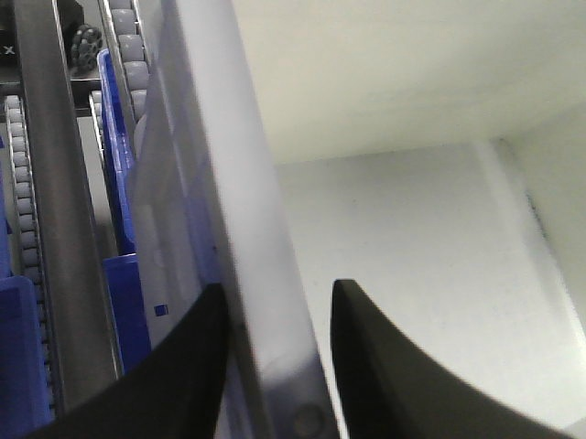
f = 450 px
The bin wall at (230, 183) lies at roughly 10 cm from the camera.
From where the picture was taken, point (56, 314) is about 34 cm away.
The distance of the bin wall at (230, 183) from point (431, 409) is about 6 cm.
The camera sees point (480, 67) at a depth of 29 cm.
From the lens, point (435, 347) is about 34 cm away.
